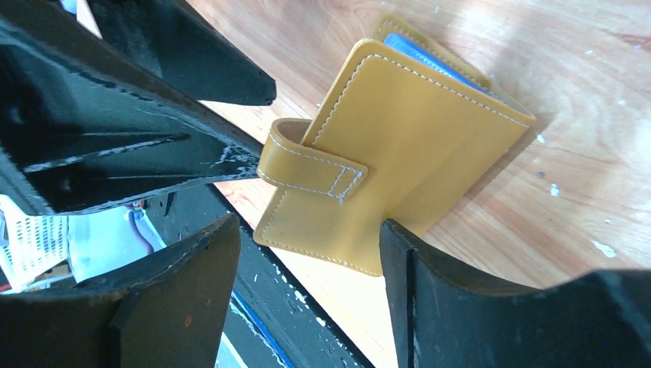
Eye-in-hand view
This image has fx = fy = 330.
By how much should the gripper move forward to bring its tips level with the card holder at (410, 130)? 0.7 cm
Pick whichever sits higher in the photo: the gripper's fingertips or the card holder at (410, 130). the card holder at (410, 130)
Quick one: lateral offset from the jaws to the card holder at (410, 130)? right: 3.7 cm
